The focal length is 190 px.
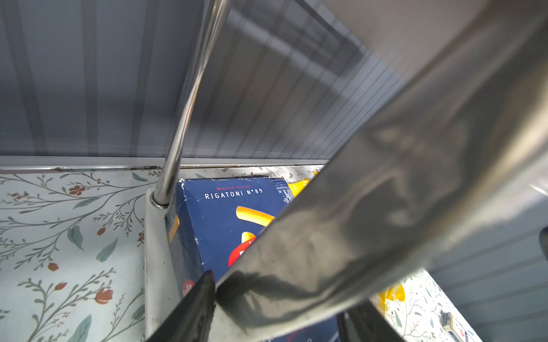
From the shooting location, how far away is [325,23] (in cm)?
36.0

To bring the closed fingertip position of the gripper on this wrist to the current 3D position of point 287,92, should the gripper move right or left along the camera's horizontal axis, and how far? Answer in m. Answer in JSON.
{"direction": "right", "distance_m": 0.031}

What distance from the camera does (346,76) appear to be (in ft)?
1.64

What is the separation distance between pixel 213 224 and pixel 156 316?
3.84 inches

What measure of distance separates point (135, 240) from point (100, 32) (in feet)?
0.83

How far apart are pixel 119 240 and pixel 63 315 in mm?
82

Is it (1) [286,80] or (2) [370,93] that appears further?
(2) [370,93]

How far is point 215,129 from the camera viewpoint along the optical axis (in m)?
0.42

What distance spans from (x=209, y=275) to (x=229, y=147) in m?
0.42

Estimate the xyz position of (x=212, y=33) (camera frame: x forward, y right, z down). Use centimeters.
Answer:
(15.9, -5.1, -10.7)

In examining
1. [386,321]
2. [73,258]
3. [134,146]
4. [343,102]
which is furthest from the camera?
[343,102]

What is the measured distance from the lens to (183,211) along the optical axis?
197 millimetres

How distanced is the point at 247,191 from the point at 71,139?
0.964 feet

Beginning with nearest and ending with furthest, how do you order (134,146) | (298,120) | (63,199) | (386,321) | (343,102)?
(386,321) < (63,199) < (134,146) < (298,120) < (343,102)

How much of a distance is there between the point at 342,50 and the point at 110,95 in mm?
448

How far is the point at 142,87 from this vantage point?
0.29 m

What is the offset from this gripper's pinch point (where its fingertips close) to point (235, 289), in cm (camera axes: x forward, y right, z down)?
(-1.6, -1.6, -0.5)

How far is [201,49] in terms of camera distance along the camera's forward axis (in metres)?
0.17

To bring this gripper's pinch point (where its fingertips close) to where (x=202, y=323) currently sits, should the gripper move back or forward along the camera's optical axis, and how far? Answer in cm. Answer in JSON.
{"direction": "back", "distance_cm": 2.0}

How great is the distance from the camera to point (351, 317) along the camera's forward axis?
0.231ft

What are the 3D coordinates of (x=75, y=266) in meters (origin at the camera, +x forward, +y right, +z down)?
(0.224, -0.232, 0.105)

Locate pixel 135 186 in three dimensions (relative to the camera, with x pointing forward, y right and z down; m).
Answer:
(0.316, -0.229, 0.025)

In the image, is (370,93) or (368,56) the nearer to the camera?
(368,56)

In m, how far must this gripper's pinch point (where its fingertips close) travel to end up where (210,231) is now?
0.11

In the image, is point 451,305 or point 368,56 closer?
point 368,56

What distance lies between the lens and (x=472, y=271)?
622 millimetres

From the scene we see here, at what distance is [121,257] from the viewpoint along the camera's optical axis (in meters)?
0.25
